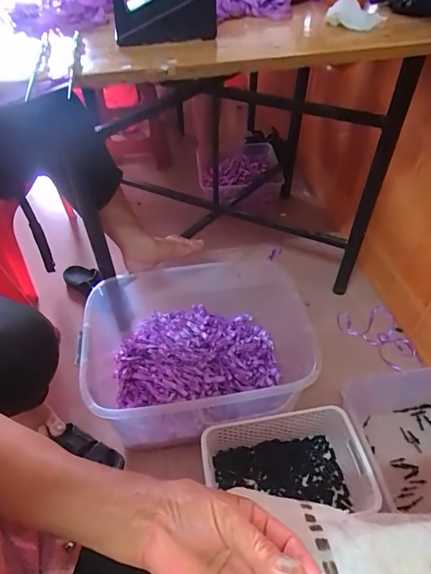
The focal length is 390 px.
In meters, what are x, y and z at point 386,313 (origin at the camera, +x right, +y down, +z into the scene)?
(0.490, 0.075, 1.132)

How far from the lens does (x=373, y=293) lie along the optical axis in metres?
1.147

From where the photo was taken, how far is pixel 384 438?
885mm

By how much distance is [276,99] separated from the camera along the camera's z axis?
90.9 centimetres

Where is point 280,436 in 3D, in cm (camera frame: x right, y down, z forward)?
(14.4, 33.4, 87.6)

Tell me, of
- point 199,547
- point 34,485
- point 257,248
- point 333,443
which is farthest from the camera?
point 257,248

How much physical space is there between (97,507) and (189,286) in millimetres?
933

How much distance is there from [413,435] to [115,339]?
743 millimetres

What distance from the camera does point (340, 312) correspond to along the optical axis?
3.709ft

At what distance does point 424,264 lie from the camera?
1.153 meters

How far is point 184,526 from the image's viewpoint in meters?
0.282

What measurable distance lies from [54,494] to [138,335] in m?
0.689

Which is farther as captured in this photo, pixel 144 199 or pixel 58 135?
pixel 144 199

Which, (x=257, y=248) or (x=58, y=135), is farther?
(x=257, y=248)

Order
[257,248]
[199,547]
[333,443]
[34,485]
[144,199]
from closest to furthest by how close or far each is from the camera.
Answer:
[199,547]
[34,485]
[333,443]
[257,248]
[144,199]

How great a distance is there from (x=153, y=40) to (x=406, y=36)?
1.192ft

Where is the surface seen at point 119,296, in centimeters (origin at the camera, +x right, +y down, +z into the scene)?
(-24.8, 2.4, 99.9)

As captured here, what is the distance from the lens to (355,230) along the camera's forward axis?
3.367 ft

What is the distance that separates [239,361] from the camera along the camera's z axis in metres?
0.950

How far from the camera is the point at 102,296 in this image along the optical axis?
88.9 cm

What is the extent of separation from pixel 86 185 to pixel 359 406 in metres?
0.792

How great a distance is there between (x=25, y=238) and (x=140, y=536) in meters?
0.993

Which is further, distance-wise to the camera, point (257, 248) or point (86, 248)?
point (86, 248)
